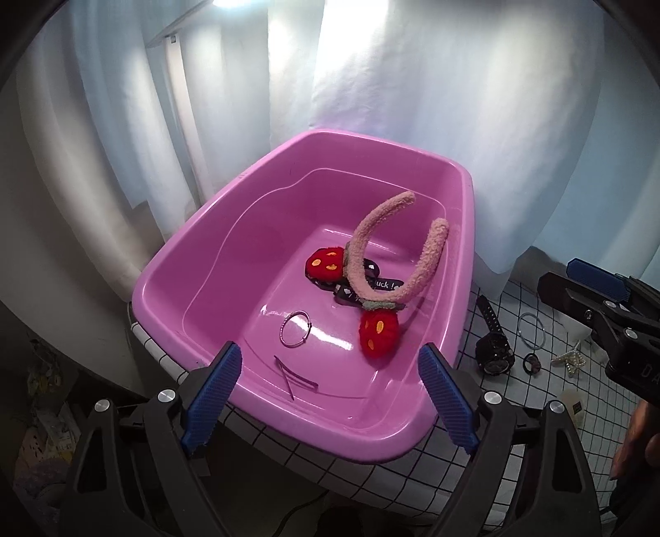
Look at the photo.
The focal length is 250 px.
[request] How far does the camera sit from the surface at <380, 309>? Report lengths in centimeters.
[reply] 30.5 cm
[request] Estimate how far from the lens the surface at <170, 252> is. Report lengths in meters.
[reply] 0.196 m
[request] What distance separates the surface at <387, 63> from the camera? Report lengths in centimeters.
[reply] 23.5 cm
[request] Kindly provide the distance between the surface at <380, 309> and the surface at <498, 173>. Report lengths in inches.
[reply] 9.5 in
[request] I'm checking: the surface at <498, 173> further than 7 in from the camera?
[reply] Yes
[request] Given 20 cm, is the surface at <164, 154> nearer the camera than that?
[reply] No
